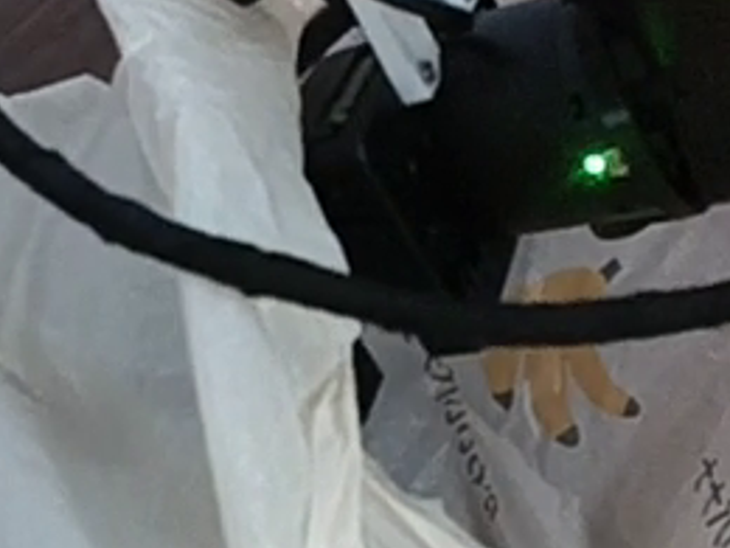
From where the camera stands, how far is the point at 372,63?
20.8 centimetres

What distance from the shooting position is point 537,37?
0.198 meters

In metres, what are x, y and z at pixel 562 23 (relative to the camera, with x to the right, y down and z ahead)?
(0.042, -0.054, 0.196)

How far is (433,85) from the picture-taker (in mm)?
204

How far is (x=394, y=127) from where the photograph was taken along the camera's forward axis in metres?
0.203

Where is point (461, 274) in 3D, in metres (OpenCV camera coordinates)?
(0.022, 0.000, 0.215)

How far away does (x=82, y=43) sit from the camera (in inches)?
18.15

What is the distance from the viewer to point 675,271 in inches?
9.81

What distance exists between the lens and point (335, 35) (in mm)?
223

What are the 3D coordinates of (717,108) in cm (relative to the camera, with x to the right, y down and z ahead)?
(6.8, -3.4, 17.5)

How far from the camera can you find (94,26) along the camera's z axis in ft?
1.544

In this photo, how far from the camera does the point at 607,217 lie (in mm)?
206
